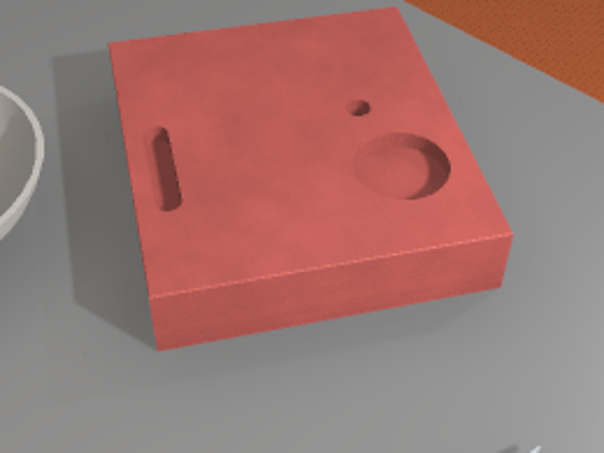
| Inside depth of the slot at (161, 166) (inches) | 0.3 inches |
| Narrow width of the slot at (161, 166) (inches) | 0.4 inches |
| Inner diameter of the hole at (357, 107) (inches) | 0.5 inches |
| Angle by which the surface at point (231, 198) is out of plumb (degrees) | 90° |
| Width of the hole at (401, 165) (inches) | 1.6 inches |
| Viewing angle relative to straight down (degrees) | 43° |
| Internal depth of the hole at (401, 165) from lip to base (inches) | 0.3 inches |
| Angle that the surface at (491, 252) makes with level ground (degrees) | 90° |
